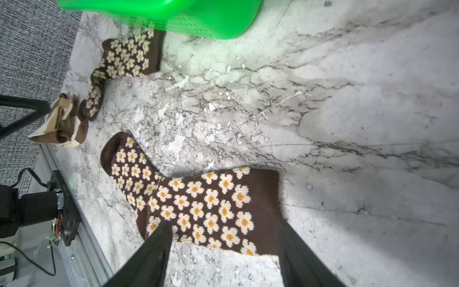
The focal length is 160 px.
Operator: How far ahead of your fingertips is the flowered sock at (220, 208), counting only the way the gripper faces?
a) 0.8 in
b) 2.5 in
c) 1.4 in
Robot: b
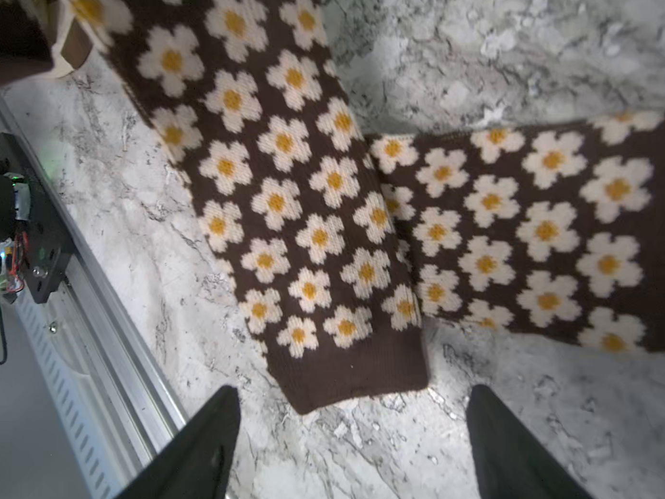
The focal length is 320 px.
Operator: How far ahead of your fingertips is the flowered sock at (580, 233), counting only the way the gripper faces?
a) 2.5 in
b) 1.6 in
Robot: b
